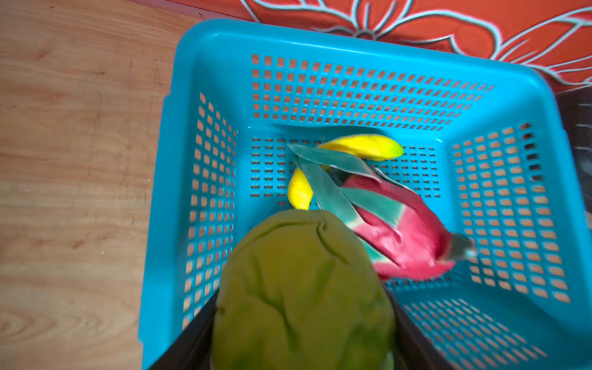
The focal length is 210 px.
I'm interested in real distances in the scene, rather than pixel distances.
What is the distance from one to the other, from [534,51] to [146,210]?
566 mm

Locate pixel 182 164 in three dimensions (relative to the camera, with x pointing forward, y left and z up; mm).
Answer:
(134, 76, 8)

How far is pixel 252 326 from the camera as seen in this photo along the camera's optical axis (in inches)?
2.50

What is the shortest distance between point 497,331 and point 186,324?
0.892 ft

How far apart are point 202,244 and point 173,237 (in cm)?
3.4

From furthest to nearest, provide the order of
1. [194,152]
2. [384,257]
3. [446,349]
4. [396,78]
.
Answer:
[396,78], [384,257], [194,152], [446,349]

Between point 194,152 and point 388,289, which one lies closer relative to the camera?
point 194,152

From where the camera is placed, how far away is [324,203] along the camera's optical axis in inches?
7.52

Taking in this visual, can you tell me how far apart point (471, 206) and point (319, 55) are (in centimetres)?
25.5

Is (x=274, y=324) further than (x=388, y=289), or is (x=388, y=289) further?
(x=388, y=289)

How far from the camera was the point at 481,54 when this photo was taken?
323 mm

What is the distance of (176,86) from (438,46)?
0.365m

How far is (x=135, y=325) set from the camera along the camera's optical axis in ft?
0.653

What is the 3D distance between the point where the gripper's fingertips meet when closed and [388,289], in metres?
0.198

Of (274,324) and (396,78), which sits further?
(396,78)

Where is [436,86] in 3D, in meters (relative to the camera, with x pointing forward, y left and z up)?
(0.213, -0.140, 0.088)

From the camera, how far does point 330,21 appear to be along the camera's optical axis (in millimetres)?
292

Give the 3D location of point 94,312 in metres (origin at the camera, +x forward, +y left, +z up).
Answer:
(0.195, 0.194, -0.118)

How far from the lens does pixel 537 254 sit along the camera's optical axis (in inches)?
8.16

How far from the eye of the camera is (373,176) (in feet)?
0.633

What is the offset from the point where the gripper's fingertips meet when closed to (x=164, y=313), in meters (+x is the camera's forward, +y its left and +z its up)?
(0.024, 0.077, -0.021)

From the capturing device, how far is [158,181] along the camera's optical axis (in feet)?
0.423

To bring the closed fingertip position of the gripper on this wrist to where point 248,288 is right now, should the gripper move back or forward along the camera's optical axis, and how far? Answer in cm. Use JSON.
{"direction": "back", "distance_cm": 2.4}

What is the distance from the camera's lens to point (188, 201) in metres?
0.140

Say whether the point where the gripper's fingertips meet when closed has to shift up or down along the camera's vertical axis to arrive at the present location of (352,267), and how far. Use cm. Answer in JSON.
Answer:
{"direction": "up", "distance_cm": 2.1}

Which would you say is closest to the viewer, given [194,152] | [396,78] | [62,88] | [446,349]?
[446,349]

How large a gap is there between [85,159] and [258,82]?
0.196 m
